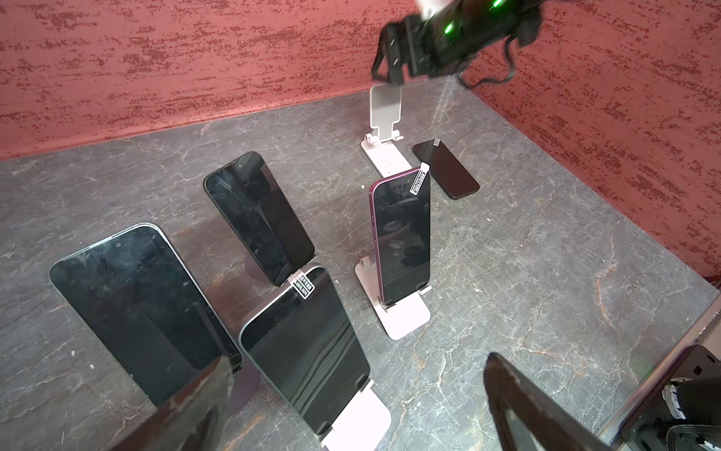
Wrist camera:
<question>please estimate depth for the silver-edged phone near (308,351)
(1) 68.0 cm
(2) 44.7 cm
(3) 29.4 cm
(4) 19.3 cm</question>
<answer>(4) 19.3 cm</answer>
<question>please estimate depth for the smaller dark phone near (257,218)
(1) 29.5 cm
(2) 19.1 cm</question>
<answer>(1) 29.5 cm</answer>
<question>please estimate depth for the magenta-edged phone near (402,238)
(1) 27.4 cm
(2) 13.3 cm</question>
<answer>(1) 27.4 cm</answer>
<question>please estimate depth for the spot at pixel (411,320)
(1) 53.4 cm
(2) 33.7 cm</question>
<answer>(2) 33.7 cm</answer>
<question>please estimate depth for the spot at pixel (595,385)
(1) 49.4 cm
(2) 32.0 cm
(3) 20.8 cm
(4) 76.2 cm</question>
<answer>(2) 32.0 cm</answer>
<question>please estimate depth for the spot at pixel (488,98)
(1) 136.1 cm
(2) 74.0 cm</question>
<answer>(2) 74.0 cm</answer>
